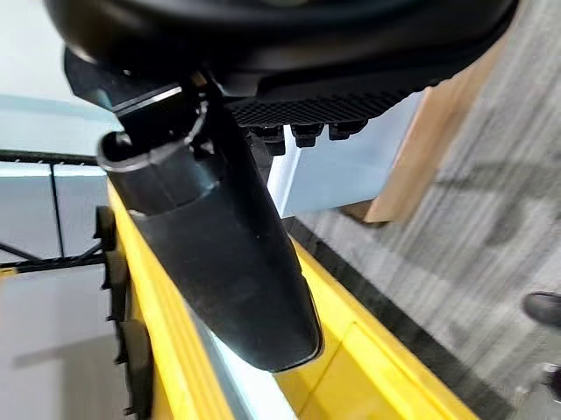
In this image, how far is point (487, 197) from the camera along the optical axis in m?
0.57

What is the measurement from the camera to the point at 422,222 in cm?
68.5

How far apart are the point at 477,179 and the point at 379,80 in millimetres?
675

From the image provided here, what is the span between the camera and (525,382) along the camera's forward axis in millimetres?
523

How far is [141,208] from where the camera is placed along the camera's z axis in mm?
63

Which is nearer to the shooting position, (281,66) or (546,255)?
(281,66)

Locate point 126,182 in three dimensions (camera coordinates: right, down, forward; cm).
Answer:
(-3.4, -0.8, 5.9)

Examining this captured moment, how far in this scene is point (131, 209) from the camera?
0.06m

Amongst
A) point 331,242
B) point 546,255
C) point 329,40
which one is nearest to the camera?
point 329,40

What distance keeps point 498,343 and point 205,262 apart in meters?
0.74

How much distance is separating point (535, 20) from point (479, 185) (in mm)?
327

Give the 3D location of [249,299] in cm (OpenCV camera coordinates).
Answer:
(-0.9, 2.4, 7.7)

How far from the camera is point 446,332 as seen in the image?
64.3cm

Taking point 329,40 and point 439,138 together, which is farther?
point 439,138

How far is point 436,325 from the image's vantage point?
66.4cm

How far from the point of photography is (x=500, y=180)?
0.55m

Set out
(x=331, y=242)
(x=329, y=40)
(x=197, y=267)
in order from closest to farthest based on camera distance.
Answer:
(x=329, y=40), (x=197, y=267), (x=331, y=242)

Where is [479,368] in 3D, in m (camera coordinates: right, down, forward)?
(0.445, 0.342, 0.588)

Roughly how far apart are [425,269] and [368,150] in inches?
15.43

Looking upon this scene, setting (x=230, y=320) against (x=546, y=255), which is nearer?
(x=230, y=320)

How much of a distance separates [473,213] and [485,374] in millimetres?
355

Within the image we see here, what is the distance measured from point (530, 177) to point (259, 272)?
670mm

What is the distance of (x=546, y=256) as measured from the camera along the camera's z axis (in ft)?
1.64
